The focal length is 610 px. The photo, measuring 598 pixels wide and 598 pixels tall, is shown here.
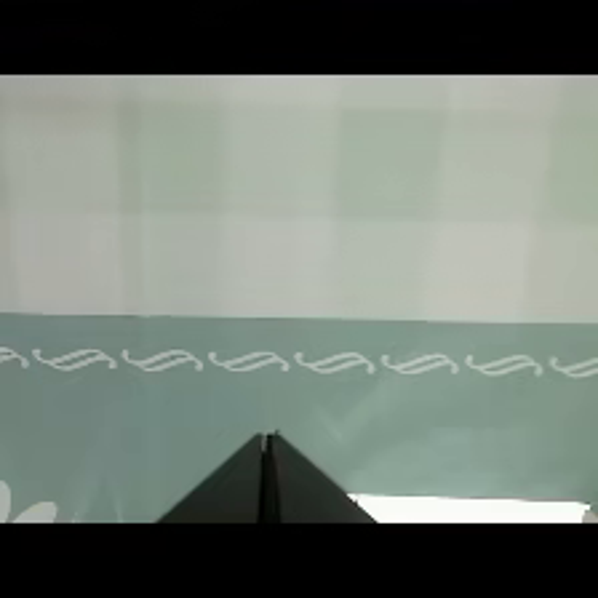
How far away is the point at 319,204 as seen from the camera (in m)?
0.264

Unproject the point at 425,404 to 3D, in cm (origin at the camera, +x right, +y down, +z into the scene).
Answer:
(8.0, 3.5, 29.6)

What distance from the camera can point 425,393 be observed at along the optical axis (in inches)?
11.59

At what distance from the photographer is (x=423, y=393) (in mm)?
294

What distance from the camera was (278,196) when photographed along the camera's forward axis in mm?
263

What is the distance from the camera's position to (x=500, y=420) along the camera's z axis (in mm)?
298

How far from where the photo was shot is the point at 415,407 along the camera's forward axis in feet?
0.972

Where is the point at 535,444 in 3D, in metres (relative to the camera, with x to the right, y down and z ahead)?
(0.136, 0.055, 0.302)

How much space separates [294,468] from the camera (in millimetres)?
164

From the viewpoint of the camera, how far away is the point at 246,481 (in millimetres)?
154

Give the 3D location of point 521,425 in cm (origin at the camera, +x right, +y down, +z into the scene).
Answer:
(12.8, 4.6, 29.9)

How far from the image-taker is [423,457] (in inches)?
11.94
